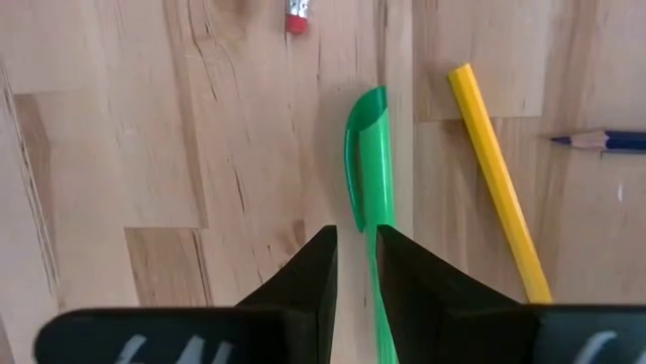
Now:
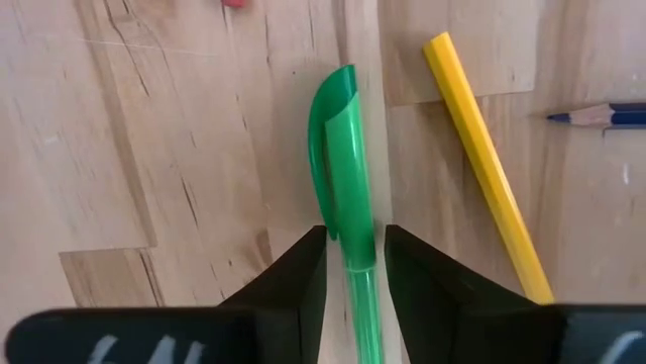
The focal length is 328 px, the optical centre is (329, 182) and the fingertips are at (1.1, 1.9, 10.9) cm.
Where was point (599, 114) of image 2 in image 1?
[595, 139]
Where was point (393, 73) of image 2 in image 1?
[421, 94]
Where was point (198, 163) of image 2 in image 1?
[250, 159]
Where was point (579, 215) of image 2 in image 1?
[578, 225]
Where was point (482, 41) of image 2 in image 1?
[499, 73]
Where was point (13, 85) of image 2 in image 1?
[108, 84]
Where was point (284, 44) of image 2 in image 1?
[332, 65]
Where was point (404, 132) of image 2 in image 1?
[428, 144]
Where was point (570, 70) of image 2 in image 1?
[573, 100]
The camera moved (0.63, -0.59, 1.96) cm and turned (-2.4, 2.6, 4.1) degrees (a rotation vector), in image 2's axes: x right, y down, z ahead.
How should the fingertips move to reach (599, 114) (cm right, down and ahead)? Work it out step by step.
Same point in image 1: (595, 139)
Lens distortion: small
With the camera's turn undone = (595, 139) rotated by (2.4, -2.6, -4.1) degrees = (569, 109)
Disparity in x = 569 - 599 = -30 px
Pixels from centre = 569 - 329 = 240 px
Depth = (focal length * move right - pixels from centre * move ahead) / disparity = (328 * 0.63 - 240 * 1.96) / (-30) = (206.64 - 470.4) / (-30) = -263.76 / (-30) = 8.8 cm
Right of the camera = (x - centre x) * depth / focal length = (599 - 329) * 8.8 / 328 = 7.2 cm
Down from the camera = (y - centre y) * depth / focal length = (114 - 182) * 8.8 / 328 = -1.8 cm
From the fingertips = (right, down, depth) - fingertips = (7.2, -1.8, 8.8) - (1.1, 1.9, 10.9) = (6.1, -3.7, -2.1) cm
Is that point where the fingertips would close? no
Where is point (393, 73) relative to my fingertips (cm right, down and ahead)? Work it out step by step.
Same point in image 1: (421, 94)
Lens distortion: small
With the camera's turn undone = (421, 94) rotated by (2.4, -2.6, -4.1) degrees = (399, 74)
Disparity in x = 399 - 393 = 6 px, too small to triangulate
Estimated depth: about 9.9 cm
Right of the camera = (x - centre x) * depth / focal length = (393 - 329) * 9.9 / 328 = 1.9 cm
Down from the camera = (y - centre y) * depth / focal length = (73 - 182) * 9.9 / 328 = -3.3 cm
From the fingertips = (right, down, depth) - fingertips = (1.9, -3.3, 9.9) - (1.1, 1.9, 10.9) = (0.8, -5.2, -1.0) cm
Is that point where the fingertips would close? no
